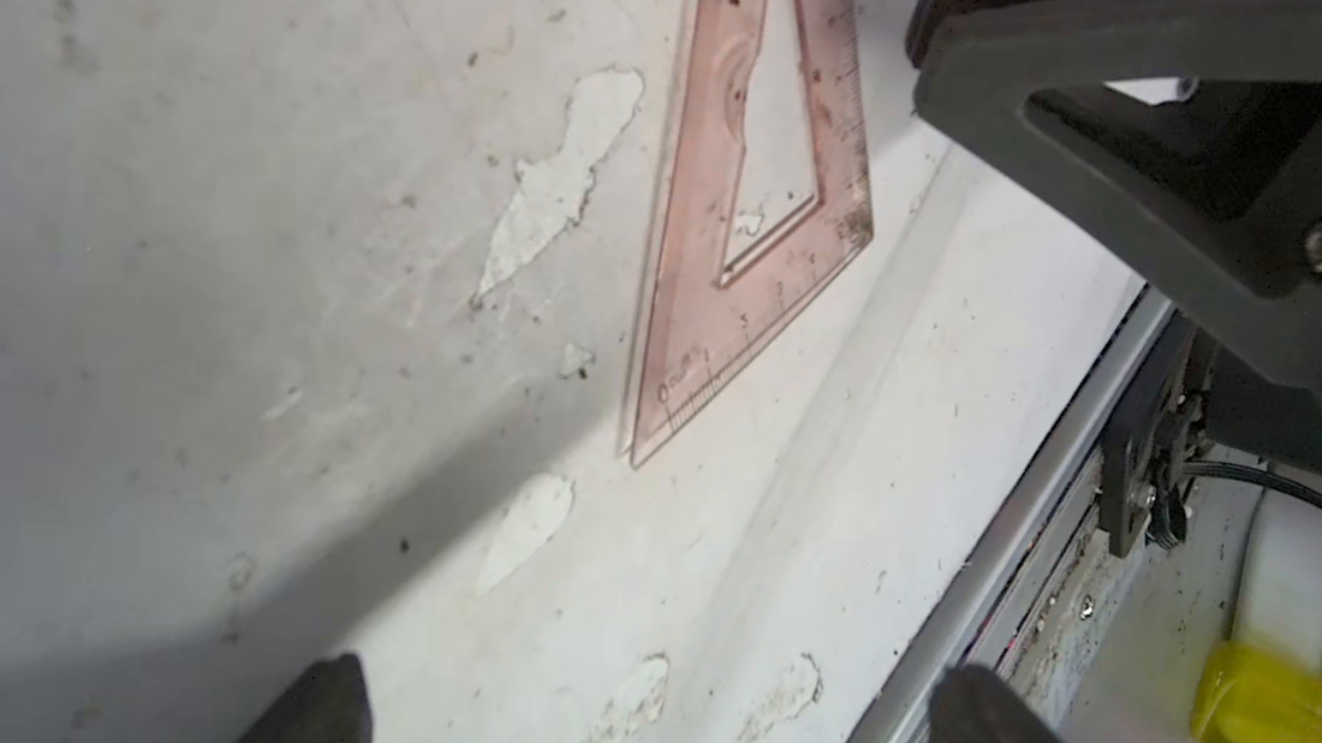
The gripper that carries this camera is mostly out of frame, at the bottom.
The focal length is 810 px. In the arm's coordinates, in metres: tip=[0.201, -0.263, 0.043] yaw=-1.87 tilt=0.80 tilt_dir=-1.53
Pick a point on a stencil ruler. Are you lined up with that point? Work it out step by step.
Stencil ruler: pixel (763, 223)
Spot straight below the gripper: (518, 592)
Error right in the image ~ 0.050 m
Error up in the image ~ 0.044 m
Image right, in the arm's axes = (cos(yaw), sin(yaw)) = (cos(-1.87), sin(-1.87)) = (-0.295, -0.956)
Image up, in the arm's axes = (-sin(yaw), cos(yaw)) = (0.956, -0.295)
Move = error right * image right + error up * image up = 0.050 * (-0.295, -0.956) + 0.044 * (0.956, -0.295) = (0.027, -0.061) m
Target = tip + move = (0.201, -0.263) + (0.027, -0.061) = (0.228, -0.324) m
Length of the move = sqrt(0.027**2 + (-0.061)**2) = 0.067 m
Lined up (within 0.02 m)? 0.067 >= 0.02, so no
